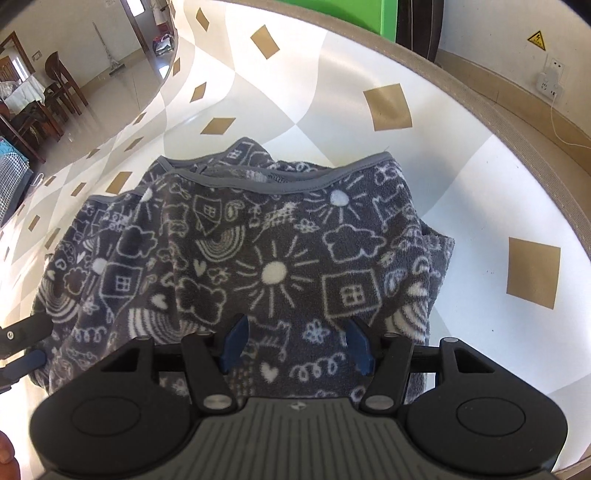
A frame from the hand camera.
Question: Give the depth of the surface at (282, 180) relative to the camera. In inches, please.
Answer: approximately 8.8 in

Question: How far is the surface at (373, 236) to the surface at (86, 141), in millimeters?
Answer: approximately 2104 mm

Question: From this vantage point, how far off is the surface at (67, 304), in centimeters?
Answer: approximately 20.1 cm

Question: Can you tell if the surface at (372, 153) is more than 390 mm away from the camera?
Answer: nope

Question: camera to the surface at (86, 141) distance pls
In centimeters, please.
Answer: approximately 139.0 cm

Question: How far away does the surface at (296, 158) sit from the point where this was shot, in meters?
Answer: approximately 0.280 m

